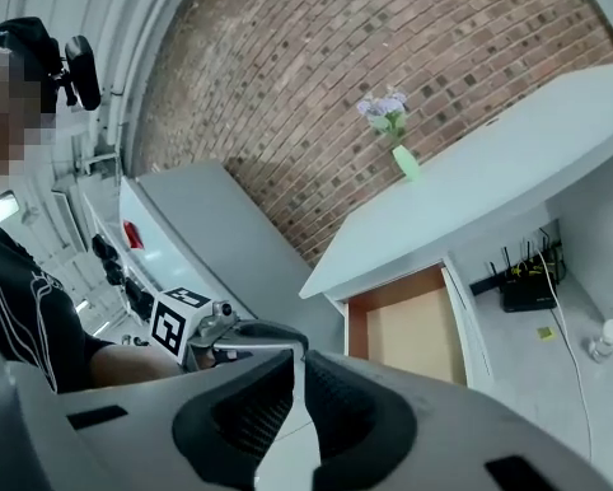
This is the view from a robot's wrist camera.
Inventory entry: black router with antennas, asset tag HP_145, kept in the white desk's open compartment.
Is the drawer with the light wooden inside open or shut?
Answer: Open
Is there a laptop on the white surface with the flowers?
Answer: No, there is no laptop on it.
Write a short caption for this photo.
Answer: A gripper's view of a white desk with a vase of flowers on top, set against a brick wall, with a person at the left.
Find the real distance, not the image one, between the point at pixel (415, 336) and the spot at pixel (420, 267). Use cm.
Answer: 20.2 cm.
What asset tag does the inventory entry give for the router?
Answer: The asset tag given for the router is HP_145.
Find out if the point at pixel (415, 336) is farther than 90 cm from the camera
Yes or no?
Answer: No.
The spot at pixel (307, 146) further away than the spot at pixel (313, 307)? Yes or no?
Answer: No.
